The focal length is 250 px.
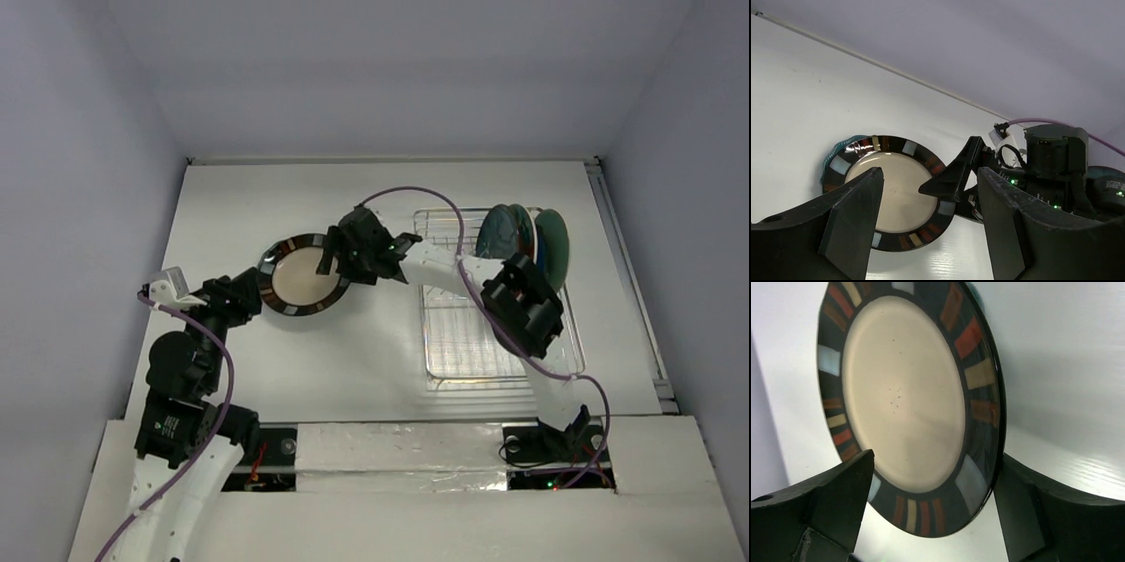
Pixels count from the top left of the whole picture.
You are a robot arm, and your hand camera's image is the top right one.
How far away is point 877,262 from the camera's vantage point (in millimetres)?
367

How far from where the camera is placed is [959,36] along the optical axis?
666mm

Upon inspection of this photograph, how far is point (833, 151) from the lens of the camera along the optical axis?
0.414 m

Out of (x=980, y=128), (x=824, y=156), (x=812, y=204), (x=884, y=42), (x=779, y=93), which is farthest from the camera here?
(x=980, y=128)

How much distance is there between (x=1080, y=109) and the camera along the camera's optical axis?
34.14 inches

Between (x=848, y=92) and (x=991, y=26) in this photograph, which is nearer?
(x=848, y=92)

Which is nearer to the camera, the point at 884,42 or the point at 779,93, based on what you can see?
the point at 779,93

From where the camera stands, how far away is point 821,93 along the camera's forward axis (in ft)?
1.710

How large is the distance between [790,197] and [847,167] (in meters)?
0.091

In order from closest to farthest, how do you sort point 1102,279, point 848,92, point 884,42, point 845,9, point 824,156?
point 1102,279 < point 824,156 < point 848,92 < point 845,9 < point 884,42

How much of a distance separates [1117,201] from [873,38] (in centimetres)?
63.1

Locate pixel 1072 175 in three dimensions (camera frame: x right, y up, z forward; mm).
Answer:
(151, -40, 280)

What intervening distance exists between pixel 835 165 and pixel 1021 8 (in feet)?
1.840

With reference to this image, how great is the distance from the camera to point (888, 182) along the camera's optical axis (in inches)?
17.24

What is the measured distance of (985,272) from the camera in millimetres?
445

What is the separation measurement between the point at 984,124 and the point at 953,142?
17.0cm

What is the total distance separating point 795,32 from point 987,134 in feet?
1.844

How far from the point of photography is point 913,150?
0.488m

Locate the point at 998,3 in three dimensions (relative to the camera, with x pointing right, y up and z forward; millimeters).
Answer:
(147, 330, 608)

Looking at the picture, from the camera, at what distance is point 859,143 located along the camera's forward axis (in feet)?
1.460

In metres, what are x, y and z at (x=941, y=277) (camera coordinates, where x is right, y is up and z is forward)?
(0.006, -0.222, 0.399)

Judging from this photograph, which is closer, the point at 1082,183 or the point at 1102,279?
the point at 1102,279

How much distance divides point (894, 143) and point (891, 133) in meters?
0.074
